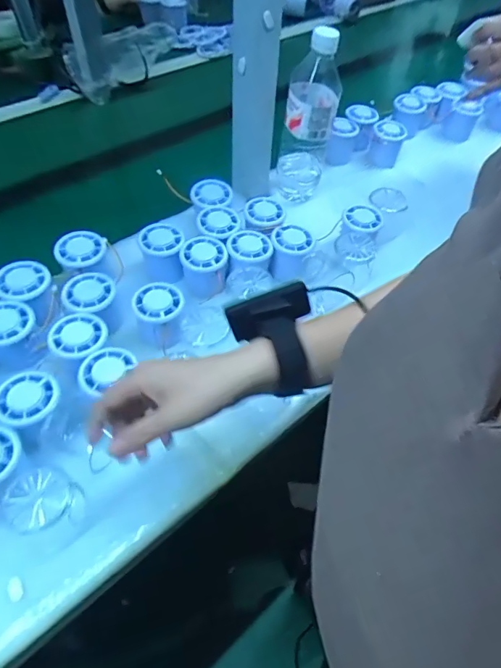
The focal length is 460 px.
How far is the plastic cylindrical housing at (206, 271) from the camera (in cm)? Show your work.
Endpoints: (203, 235), (203, 299)
Physical size ≈ 7.9 cm
Apparent size = 299 - 235 = 64 px
Depth = focal length · physical size / apparent size = 460 · 7.9 / 64 = 56.8 cm
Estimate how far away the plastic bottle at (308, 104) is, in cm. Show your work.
Endpoints: (328, 26), (292, 202)
Physical size ≈ 25.0 cm
Apparent size = √((328 - 292)² + (202 - 26)²) = 180 px
Depth = focal length · physical size / apparent size = 460 · 25.0 / 180 = 63.9 cm
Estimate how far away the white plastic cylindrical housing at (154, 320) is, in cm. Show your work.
Endpoints: (159, 282), (159, 348)
Physical size ≈ 7.5 cm
Apparent size = 348 - 282 = 66 px
Depth = focal length · physical size / apparent size = 460 · 7.5 / 66 = 52.3 cm
